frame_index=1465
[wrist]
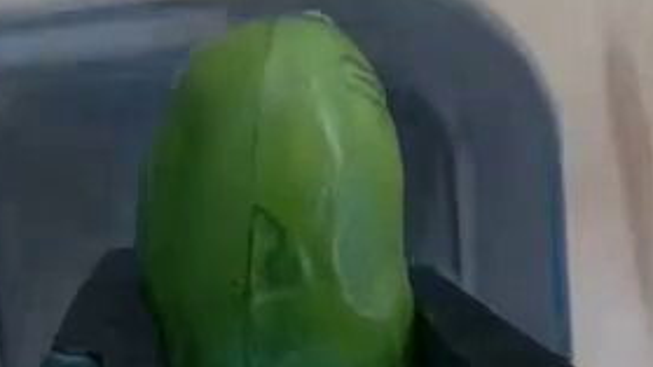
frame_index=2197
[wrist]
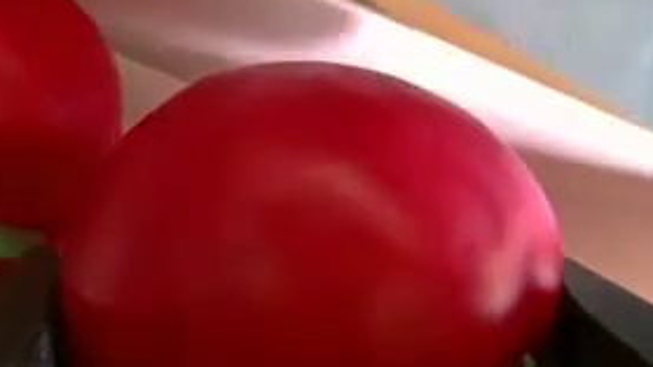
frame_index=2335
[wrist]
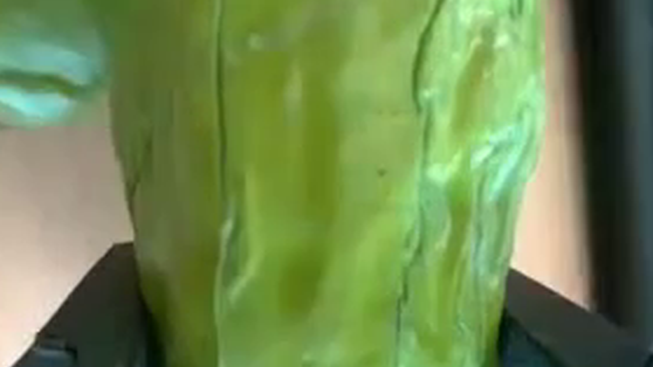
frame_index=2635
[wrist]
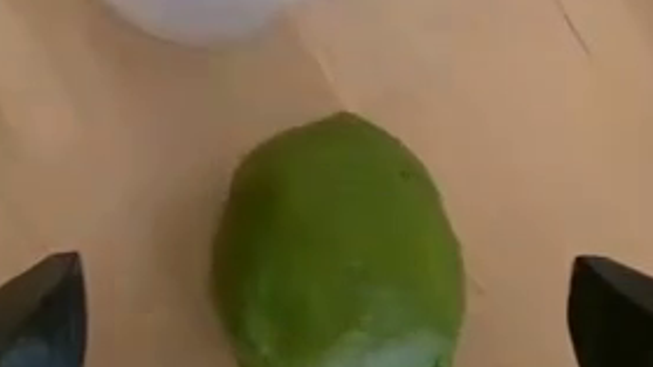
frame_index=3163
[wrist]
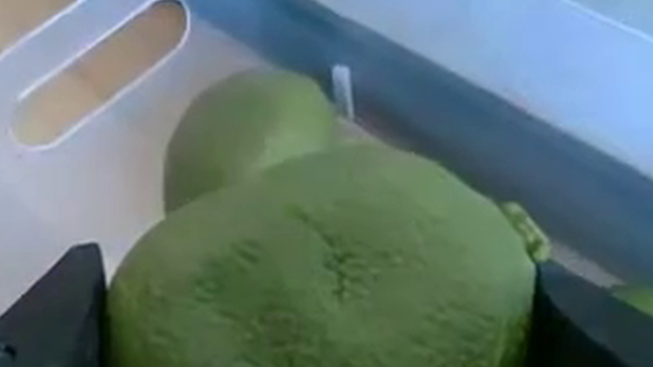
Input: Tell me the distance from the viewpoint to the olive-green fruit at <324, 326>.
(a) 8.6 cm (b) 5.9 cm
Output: (a) 8.6 cm
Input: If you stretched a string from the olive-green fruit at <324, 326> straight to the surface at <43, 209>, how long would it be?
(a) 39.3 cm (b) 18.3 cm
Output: (b) 18.3 cm
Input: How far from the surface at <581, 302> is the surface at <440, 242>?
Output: 1.9 cm
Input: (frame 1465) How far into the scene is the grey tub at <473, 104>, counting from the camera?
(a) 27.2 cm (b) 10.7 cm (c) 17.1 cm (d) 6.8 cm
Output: (c) 17.1 cm
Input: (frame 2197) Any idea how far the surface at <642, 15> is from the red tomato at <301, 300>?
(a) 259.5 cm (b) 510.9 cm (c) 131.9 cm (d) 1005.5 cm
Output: (c) 131.9 cm
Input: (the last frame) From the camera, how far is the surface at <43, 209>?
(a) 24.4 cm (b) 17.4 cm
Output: (a) 24.4 cm
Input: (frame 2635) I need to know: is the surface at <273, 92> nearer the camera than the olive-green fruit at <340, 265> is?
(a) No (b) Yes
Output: (a) No
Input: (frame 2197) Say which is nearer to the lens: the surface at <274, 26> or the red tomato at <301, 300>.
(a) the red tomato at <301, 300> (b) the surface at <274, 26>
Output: (a) the red tomato at <301, 300>
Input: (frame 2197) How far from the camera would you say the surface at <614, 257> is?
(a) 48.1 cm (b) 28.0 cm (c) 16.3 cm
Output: (c) 16.3 cm
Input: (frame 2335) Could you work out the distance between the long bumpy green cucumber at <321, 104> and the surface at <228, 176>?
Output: 1.1 cm
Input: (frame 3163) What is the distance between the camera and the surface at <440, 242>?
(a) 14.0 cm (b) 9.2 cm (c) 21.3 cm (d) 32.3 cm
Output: (b) 9.2 cm
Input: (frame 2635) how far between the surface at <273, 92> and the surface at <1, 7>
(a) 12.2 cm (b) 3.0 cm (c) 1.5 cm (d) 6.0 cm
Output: (d) 6.0 cm
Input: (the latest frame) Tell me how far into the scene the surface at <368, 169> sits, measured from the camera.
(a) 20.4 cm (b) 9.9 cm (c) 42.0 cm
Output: (b) 9.9 cm
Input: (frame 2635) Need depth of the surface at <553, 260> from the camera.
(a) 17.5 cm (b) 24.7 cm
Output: (a) 17.5 cm
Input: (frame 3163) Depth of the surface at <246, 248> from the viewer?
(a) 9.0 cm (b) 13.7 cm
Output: (a) 9.0 cm
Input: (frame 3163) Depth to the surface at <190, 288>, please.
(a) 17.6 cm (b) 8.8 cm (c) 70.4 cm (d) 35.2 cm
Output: (b) 8.8 cm
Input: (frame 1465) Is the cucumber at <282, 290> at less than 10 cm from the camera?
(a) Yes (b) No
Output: (a) Yes
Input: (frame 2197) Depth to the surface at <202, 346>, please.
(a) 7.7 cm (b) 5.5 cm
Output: (a) 7.7 cm
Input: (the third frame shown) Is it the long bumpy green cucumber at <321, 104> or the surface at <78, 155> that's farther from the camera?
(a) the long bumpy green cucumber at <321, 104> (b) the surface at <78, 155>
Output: (b) the surface at <78, 155>
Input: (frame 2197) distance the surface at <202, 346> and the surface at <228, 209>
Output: 1.4 cm
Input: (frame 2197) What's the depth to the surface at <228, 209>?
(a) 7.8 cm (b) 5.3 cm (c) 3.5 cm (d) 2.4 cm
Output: (a) 7.8 cm
